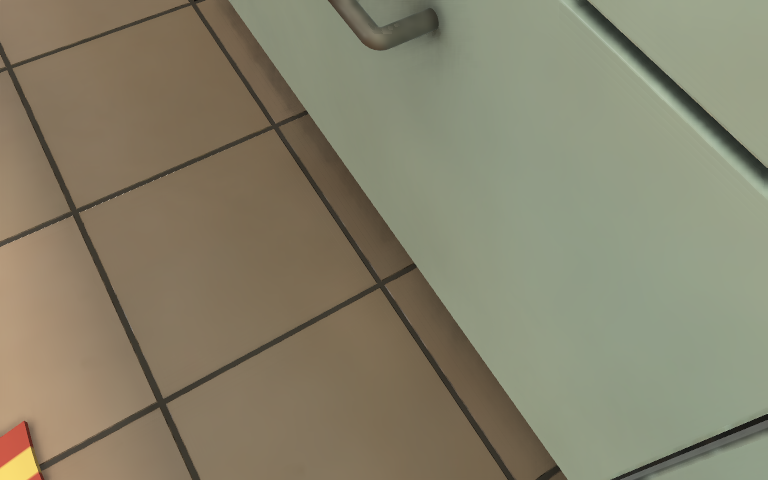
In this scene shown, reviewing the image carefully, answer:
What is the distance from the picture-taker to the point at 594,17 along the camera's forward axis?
205 millimetres

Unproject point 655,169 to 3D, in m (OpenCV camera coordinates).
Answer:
(0.089, -0.023, 0.208)

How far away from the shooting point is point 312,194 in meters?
0.589

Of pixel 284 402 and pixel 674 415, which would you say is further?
pixel 284 402

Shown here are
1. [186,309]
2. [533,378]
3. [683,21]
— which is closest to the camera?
[683,21]

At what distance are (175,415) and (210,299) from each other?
9.8 cm

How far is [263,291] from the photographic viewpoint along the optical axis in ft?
1.768

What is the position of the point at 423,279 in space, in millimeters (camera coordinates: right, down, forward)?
(35, 35, 552)

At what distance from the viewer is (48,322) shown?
516 millimetres

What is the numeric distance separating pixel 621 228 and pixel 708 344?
1.99 inches

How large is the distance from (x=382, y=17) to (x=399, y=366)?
11.27 inches

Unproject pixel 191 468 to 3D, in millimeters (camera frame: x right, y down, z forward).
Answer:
(-143, 169, 468)

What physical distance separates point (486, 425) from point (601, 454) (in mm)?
164

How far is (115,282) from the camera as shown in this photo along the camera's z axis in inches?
21.10

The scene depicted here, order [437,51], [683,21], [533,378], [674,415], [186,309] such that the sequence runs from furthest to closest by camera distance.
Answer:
[186,309], [533,378], [437,51], [674,415], [683,21]

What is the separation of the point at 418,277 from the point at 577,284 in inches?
10.94

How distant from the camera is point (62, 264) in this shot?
54.1 centimetres

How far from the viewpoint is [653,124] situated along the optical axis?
0.654 feet

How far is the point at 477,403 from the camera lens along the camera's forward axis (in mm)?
501

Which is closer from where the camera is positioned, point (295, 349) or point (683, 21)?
point (683, 21)

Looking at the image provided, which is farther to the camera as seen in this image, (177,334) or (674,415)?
(177,334)

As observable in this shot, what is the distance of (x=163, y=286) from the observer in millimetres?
536

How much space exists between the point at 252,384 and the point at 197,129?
0.868ft
